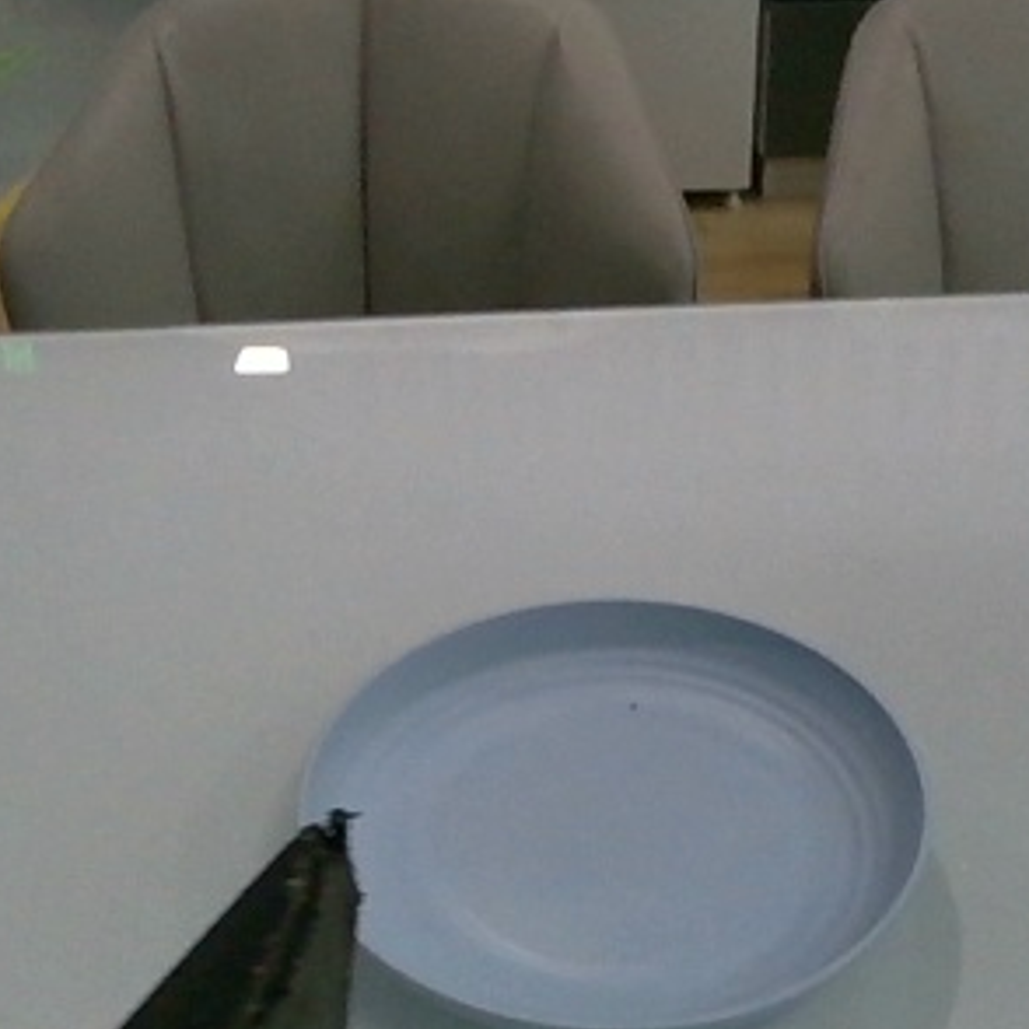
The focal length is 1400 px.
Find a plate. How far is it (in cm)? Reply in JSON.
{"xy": [635, 817], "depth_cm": 46.1}
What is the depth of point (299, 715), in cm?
51.5
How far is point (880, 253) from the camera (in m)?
0.942
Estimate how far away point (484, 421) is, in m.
0.728
